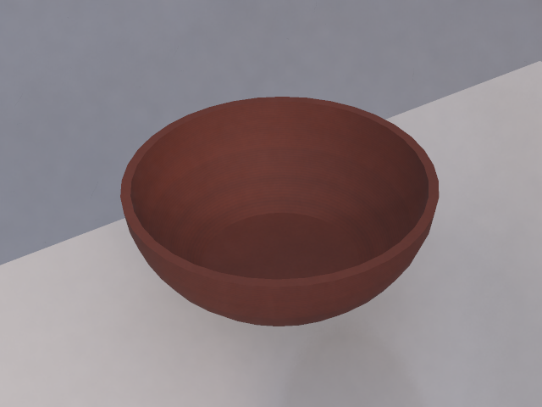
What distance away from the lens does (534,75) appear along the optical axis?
0.441m

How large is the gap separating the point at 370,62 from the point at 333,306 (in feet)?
5.131

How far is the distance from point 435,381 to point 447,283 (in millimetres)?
42

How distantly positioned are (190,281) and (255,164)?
80mm

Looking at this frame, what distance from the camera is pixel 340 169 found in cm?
36.4

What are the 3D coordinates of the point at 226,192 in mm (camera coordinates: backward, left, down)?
(-364, 15, -4)

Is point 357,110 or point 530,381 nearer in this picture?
point 530,381

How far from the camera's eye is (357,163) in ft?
1.183

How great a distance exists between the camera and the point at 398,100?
1.738 metres

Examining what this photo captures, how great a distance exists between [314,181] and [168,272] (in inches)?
3.21

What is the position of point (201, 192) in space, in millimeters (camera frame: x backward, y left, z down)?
(-360, 23, -4)

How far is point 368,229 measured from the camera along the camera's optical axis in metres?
0.352

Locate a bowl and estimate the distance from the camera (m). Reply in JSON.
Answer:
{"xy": [279, 208], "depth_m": 0.366}

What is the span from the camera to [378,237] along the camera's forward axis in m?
0.347

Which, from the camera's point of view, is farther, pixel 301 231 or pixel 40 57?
pixel 40 57

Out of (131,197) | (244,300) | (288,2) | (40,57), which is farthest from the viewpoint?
(288,2)

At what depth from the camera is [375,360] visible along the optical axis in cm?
31.7

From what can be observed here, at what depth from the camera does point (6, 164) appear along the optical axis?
1.617 metres
